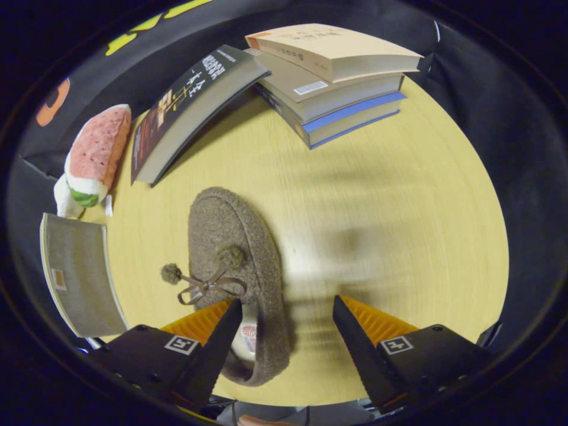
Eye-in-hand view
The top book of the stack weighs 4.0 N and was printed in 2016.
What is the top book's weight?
4.0 N

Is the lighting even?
No, the table has a bright glare near its middle and the edges of the view are dark.

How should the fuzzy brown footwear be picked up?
Grip it gently by the side wall near the opening, avoiding the bow and pom-poms.

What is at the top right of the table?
It is a stack of thick books.

Length of the straight line joining point (174,192) and the counter at (384,236) (inches)? Use a full sentence.
distance from point (174,192) to the counter at (384,236) is roughly 11.2in

